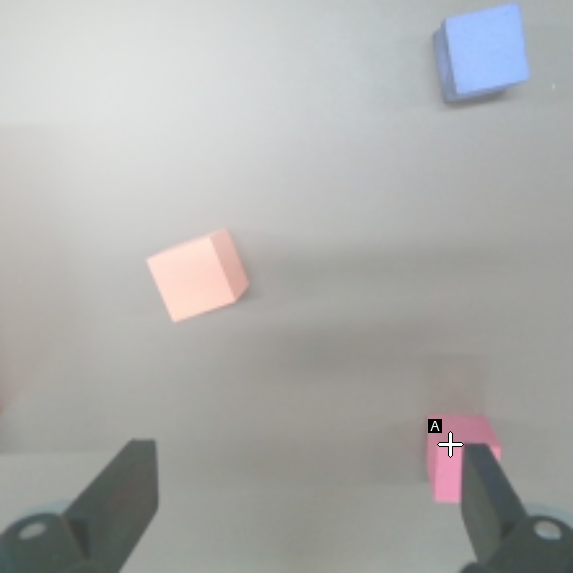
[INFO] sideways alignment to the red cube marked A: 108 mm to the right
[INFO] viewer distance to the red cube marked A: 471 mm
